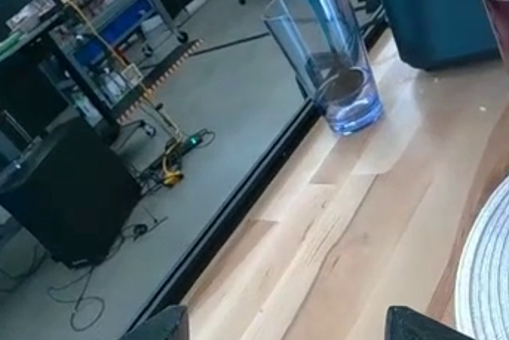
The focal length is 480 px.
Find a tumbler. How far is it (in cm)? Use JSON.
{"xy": [315, 27], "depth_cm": 45.3}
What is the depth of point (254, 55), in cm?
350.4
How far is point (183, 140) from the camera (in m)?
2.982
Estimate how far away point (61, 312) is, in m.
2.338
